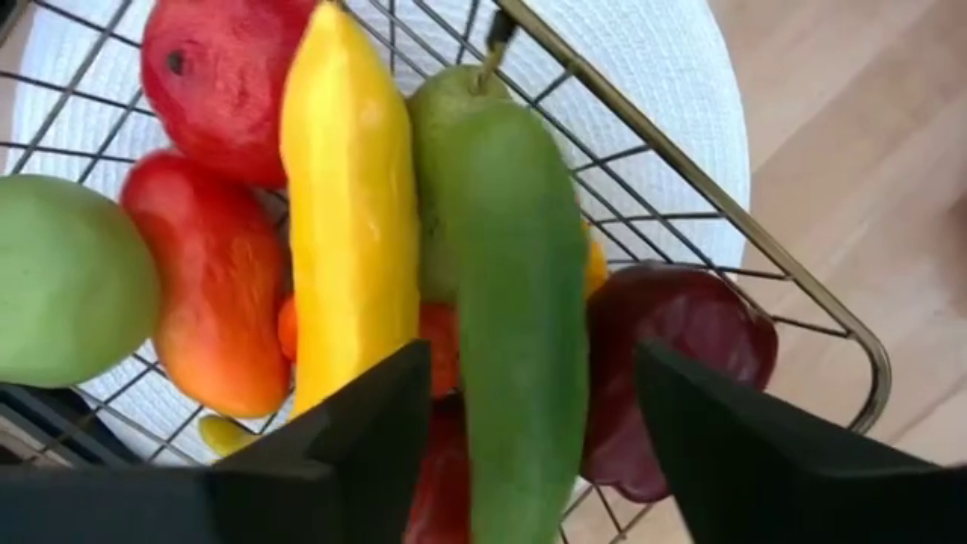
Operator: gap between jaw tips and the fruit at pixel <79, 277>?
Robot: 5.7 in away.
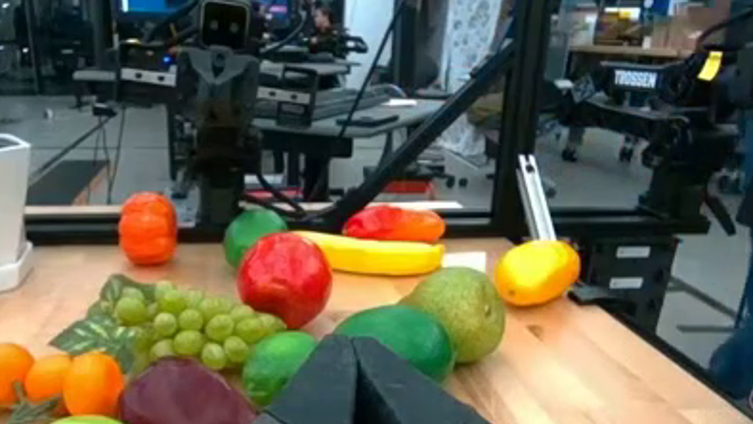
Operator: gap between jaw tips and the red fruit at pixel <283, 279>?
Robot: 15.4 in away.
